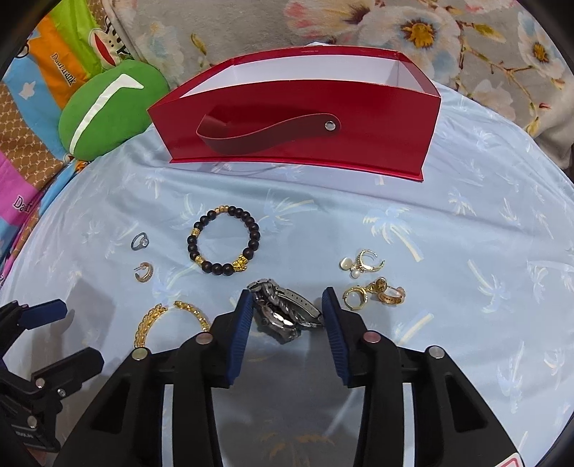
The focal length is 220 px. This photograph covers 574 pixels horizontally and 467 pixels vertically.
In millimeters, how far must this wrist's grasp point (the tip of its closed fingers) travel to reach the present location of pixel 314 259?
36

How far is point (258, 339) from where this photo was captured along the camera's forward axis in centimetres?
12.0

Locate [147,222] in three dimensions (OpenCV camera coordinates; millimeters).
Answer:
(-145, -20, 195)

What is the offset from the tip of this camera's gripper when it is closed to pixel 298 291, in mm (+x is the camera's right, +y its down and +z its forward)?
(5, -5, 8)

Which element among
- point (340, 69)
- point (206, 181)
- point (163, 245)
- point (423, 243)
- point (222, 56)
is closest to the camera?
point (423, 243)

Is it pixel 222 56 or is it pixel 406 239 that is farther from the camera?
pixel 222 56

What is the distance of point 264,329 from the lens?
123mm

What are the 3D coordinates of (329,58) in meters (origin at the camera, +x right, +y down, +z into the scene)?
(0.072, -0.322, 0.288)

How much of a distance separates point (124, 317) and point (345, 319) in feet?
0.528

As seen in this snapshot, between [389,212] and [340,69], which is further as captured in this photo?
[340,69]

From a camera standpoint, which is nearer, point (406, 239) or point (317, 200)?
point (406, 239)

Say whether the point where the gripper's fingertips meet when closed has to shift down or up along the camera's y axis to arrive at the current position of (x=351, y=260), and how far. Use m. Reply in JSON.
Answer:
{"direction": "up", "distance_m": 0.024}

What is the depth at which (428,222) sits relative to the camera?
15.7cm

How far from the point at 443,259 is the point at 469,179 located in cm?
14.4

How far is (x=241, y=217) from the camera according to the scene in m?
0.180

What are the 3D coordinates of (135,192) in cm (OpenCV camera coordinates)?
(-20.2, -6.5, 23.6)

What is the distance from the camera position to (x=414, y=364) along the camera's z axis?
6.5cm

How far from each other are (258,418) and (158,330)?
8.8 cm

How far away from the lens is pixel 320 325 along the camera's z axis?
118mm

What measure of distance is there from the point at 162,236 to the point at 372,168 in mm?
214

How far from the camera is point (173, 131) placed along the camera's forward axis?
0.754 feet

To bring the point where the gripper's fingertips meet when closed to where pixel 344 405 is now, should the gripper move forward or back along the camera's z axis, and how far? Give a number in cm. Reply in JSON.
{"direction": "back", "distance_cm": 3.9}

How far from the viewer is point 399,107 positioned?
0.466ft

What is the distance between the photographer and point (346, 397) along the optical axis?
9.3 centimetres

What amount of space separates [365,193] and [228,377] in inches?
6.96

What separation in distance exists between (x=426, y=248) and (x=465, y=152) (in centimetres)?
22.0

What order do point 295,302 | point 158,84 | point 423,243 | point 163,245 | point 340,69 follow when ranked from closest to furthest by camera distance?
point 295,302 < point 423,243 < point 163,245 < point 340,69 < point 158,84
